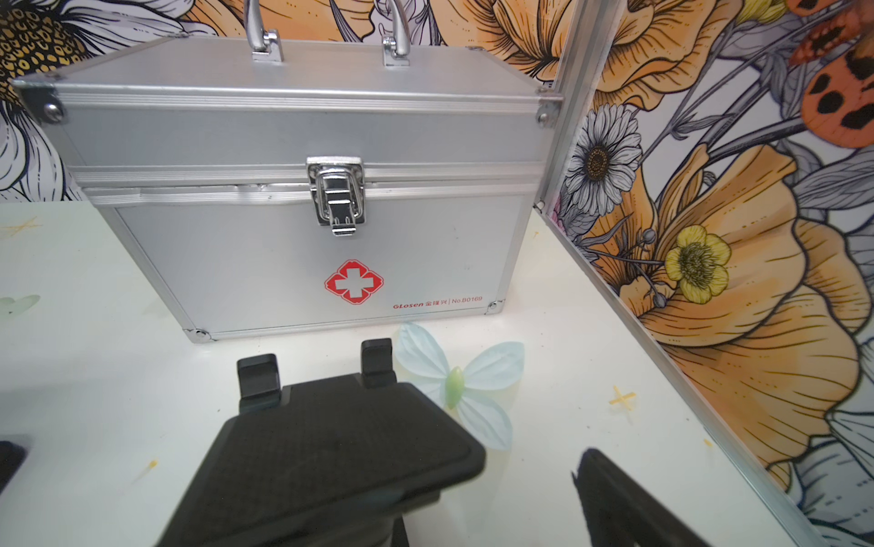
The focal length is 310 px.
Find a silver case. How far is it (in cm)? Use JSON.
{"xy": [186, 131], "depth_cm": 14.5}
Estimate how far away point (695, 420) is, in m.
0.218
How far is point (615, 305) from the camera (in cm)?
29.0
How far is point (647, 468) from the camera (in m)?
0.193
